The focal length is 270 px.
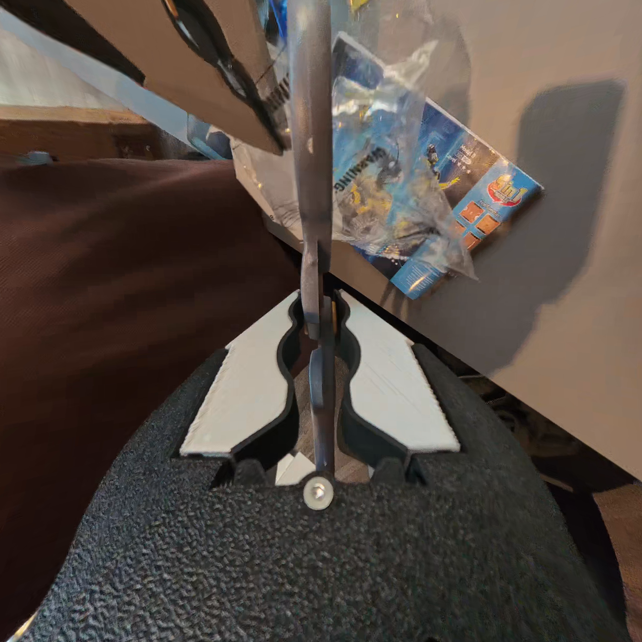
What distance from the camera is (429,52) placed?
0.604 feet

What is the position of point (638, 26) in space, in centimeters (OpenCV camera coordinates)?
(16.4, -15.2, 14.0)

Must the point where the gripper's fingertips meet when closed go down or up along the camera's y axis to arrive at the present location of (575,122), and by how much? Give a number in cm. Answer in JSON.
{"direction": "up", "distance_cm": 10.8}

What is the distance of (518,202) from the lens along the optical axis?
7.61 inches

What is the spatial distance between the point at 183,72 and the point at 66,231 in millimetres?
135

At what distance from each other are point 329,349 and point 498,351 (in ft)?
0.712

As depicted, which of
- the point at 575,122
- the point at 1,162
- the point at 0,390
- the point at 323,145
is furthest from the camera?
the point at 1,162

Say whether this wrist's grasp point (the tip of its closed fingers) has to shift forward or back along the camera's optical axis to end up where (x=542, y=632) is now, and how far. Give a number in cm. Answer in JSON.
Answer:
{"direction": "back", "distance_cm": 11.6}

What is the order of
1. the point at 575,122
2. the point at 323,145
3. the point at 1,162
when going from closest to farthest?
the point at 323,145 → the point at 575,122 → the point at 1,162

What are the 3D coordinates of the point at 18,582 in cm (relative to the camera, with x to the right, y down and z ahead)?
(-16.3, 14.1, 14.6)

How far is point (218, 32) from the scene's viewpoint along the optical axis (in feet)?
0.357

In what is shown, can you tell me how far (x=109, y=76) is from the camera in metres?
0.448

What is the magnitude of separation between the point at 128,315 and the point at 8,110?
60.94 inches

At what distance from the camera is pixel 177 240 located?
8.88 inches

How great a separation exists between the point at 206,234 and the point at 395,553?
263 millimetres

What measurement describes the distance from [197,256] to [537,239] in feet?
0.899

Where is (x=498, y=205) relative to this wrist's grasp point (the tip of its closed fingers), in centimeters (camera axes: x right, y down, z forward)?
(13.2, -7.2, 4.8)

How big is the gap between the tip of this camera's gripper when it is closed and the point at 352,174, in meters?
0.088

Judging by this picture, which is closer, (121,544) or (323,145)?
(121,544)

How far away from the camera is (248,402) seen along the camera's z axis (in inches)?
2.94

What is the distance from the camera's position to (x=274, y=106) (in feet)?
0.420

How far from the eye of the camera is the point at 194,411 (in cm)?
7.2

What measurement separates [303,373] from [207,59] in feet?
4.419

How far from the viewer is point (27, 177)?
0.177 m

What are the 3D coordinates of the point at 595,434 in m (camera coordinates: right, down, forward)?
(0.256, 0.106, 0.251)

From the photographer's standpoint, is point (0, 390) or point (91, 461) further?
point (91, 461)
